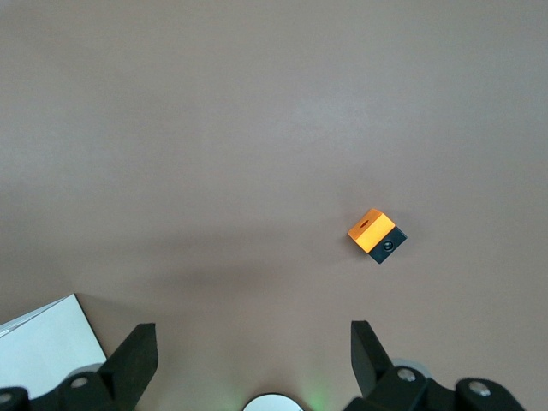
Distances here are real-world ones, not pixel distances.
**Question:** Estimate the distance that separates the spot at pixel 384,80 and the spot at pixel 453,319. Reply in plain English.
**Answer:** Estimated: 508 mm.

**Question:** Estimate the true distance between the spot at pixel 444,72 and the spot at pixel 526,142. Reply in plain English.
**Answer:** I get 212 mm.

**Question:** Guess how far the spot at pixel 279,264 is from the lens. Reply in plain English.
**Answer:** 680 mm, roughly.

**Question:** Estimate the distance between the camera and the spot at pixel 444,72. Reply in plain English.
**Answer:** I'd say 627 mm.

